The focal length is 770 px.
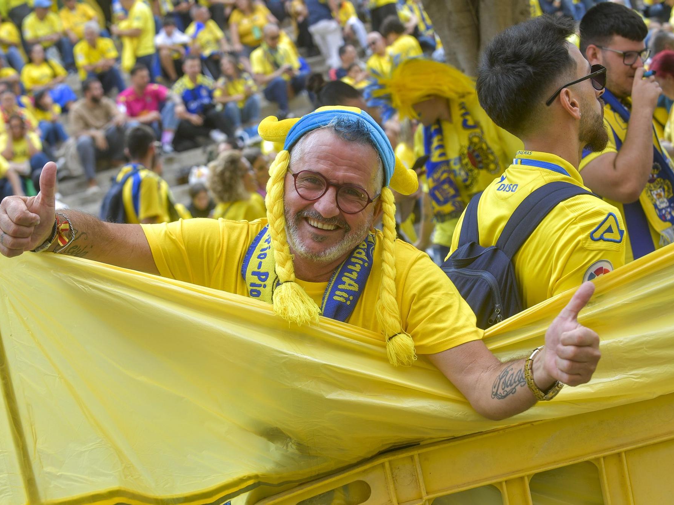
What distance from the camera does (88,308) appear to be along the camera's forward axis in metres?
2.31

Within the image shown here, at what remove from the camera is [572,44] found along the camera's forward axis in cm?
281

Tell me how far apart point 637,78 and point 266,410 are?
7.44 ft

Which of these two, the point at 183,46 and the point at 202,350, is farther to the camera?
the point at 183,46

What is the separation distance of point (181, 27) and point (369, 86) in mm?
10742

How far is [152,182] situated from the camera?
6777 millimetres

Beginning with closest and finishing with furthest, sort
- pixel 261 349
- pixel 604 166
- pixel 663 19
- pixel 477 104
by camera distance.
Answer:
pixel 261 349
pixel 604 166
pixel 477 104
pixel 663 19

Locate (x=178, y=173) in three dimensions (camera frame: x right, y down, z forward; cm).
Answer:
(-248, -124, 1204)

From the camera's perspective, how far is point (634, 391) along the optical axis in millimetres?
2190

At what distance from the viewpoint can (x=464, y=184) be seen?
5.19 metres

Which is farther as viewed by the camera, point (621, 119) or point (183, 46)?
point (183, 46)

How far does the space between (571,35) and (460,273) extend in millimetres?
983

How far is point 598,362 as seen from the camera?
222 cm

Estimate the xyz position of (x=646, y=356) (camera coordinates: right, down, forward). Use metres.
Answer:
(0.87, 0.29, 2.18)

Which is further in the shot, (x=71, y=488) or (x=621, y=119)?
(x=621, y=119)

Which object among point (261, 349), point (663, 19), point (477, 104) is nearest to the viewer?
point (261, 349)

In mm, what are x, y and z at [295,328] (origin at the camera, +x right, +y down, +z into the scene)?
(-122, 222, 2261)

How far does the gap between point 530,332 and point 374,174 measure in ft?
2.31

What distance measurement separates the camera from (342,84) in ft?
19.2

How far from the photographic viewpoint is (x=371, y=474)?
2296 mm

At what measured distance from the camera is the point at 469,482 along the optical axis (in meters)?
2.26

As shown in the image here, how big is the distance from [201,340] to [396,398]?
602mm

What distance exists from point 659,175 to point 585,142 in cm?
87
